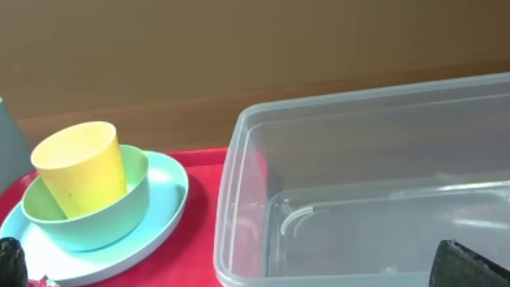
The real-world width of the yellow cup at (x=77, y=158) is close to 2.5 inches.
